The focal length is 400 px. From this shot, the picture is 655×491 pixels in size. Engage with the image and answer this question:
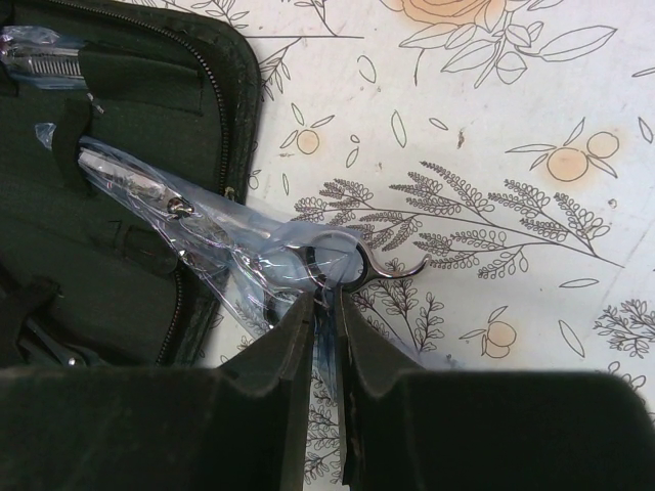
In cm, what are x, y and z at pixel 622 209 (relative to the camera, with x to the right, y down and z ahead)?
(9.1, -1.3, 12.3)

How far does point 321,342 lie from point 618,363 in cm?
10.0

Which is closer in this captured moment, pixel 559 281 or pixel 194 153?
pixel 559 281

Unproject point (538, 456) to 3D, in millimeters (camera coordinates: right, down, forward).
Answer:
(16, 16, 30)

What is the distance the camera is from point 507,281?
0.447ft

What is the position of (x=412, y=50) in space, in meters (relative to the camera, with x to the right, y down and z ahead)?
(0.029, -0.069, 0.138)

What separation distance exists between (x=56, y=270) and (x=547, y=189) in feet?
0.711

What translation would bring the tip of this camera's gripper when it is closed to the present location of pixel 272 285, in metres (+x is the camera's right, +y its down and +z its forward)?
(-0.020, -0.005, 0.007)

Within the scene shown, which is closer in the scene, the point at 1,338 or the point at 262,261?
the point at 262,261

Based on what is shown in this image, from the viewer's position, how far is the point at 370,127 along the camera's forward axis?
0.146 metres

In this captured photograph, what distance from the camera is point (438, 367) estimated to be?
14.8 centimetres

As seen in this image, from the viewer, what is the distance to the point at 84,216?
18.4 centimetres

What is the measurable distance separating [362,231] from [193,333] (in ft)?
0.286

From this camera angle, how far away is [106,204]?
0.589 feet

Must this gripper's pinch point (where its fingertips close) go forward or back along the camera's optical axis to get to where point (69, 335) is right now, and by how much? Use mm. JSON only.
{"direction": "forward", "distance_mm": 45}

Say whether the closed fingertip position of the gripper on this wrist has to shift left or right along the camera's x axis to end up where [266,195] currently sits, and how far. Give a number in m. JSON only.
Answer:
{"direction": "left", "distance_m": 0.023}

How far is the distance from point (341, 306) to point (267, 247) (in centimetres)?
4.3

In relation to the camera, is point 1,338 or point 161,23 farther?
point 1,338

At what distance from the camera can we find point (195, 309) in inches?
6.86

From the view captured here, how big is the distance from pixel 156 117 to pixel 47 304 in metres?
0.111

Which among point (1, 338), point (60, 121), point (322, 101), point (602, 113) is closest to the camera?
point (602, 113)

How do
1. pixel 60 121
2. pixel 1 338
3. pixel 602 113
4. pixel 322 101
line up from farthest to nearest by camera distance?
pixel 1 338
pixel 60 121
pixel 322 101
pixel 602 113

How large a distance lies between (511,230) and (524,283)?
0.019m

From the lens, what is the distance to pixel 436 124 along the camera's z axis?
138mm

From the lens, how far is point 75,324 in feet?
0.637

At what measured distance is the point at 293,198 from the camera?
0.159 m

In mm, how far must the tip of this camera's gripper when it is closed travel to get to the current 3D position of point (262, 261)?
29
